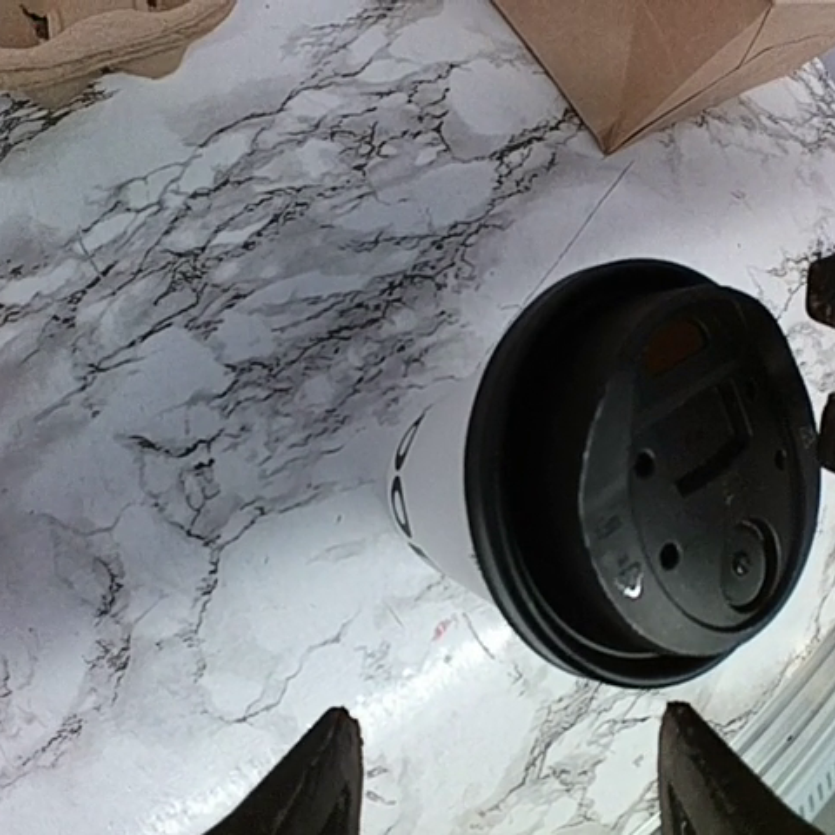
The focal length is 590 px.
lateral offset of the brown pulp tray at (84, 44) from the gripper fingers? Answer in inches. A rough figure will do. left by 5
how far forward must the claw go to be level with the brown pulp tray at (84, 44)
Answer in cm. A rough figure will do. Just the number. 9
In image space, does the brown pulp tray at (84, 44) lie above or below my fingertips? above
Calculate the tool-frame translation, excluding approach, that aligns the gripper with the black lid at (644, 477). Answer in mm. right by 23 / up by 39
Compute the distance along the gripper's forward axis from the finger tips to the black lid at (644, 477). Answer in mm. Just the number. 22
